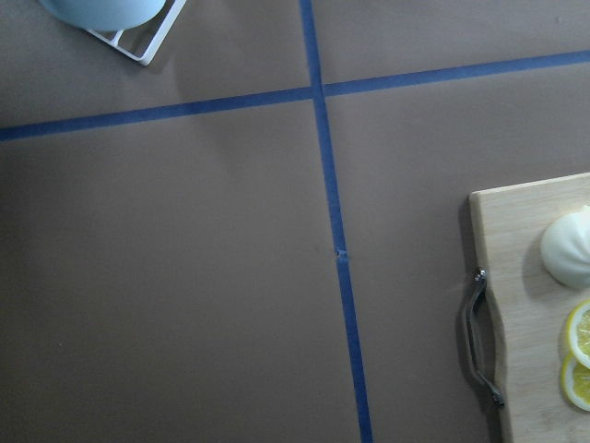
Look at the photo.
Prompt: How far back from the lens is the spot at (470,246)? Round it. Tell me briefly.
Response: Roughly 35 centimetres from the viewpoint.

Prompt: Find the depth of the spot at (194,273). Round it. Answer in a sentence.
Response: The camera is 35 centimetres from the spot at (194,273).

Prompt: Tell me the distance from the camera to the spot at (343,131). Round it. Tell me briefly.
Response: About 35 centimetres.

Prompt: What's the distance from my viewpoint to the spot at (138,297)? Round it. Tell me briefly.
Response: Depth: 34 centimetres.

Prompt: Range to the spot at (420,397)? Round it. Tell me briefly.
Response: 36 centimetres, roughly.

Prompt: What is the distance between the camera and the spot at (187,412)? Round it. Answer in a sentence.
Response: I'd estimate 35 centimetres.

